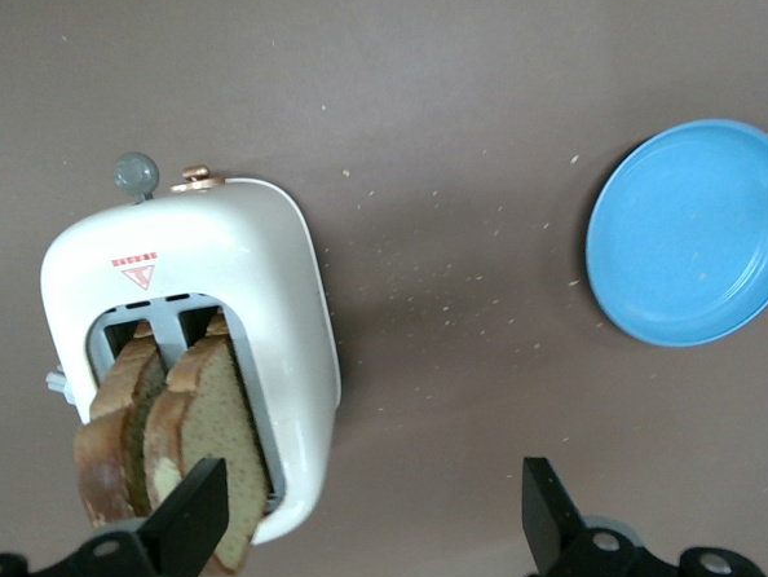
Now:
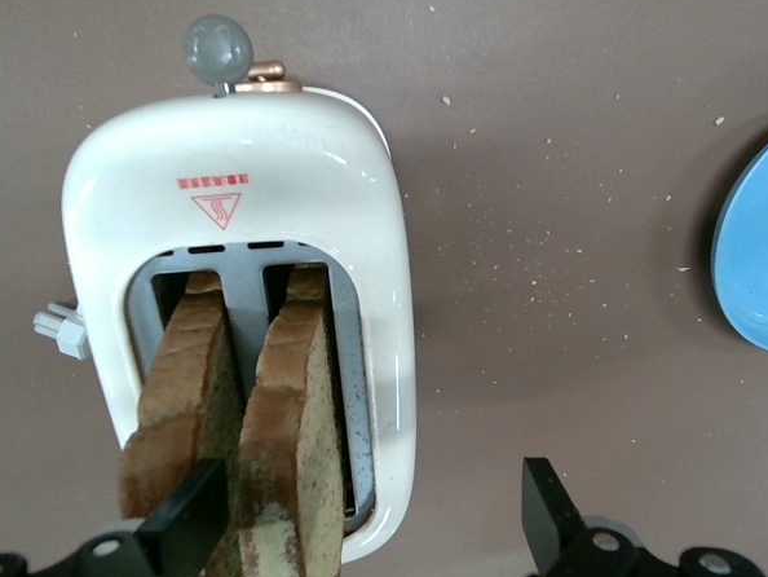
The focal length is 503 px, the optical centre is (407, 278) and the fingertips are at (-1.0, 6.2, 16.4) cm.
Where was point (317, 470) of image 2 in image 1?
[214, 447]
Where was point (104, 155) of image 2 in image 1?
[62, 250]
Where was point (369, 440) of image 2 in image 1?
[271, 433]
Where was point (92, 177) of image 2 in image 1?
[56, 266]
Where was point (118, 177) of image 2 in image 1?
[73, 263]
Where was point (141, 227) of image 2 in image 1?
[91, 294]
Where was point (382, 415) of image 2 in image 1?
[277, 413]
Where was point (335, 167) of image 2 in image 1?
[215, 242]
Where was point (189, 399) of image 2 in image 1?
[122, 399]
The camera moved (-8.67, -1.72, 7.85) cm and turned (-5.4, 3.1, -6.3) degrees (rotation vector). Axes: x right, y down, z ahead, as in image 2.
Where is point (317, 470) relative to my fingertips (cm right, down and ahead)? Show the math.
In image 1: (214, 447)
Lens distortion: small
Corrected for the turn = (214, 447) rotated by (5.4, -3.1, 6.3) degrees = (172, 376)
Parallax in x = 172 - 317 = -145 px
Pixels from centre = 172 - 407 = -235 px
Depth = (focal length × move right - pixels from centre × move ahead) / parallax = (503 × (-8.67) - (-235) × 7.85) / (-145) = (-4361.01 - (-1844.75)) / (-145) = -2516.26 / (-145) = 17.4 cm
Right of the camera = (x - centre x) × depth / focal length = (317 - 407) × 17.4 / 503 = -3.1 cm
Down from the camera = (y - centre y) × depth / focal length = (470 - 278) × 17.4 / 503 = 6.6 cm
From the fingertips = (right, down, depth) - fingertips = (-3.1, 6.6, 17.4) - (-1.0, 6.2, 16.4) = (-2.1, 0.4, 1.0) cm
Between the fingers? maybe
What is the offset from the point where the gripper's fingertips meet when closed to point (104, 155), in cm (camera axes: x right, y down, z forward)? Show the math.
In image 1: (62, 250)
Lens distortion: small
Corrected for the turn = (62, 250) rotated by (5.4, -3.1, 6.3) degrees = (23, 159)
Parallax in x = 23 - 104 = -81 px
Pixels from centre = 23 - 407 = -384 px
Depth = (focal length × move right - pixels from centre × move ahead) / parallax = (503 × (-8.67) - (-384) × 7.85) / (-81) = (-4361.01 - (-3014.4)) / (-81) = -1346.61 / (-81) = 16.6 cm
Right of the camera = (x - centre x) × depth / focal length = (104 - 407) × 16.6 / 503 = -10.0 cm
Down from the camera = (y - centre y) × depth / focal length = (155 - 278) × 16.6 / 503 = -4.1 cm
From the fingertips = (right, down, depth) - fingertips = (-10.0, -4.1, 16.6) - (-1.0, 6.2, 16.4) = (-9.0, -10.3, 0.2) cm
Between the fingers? no
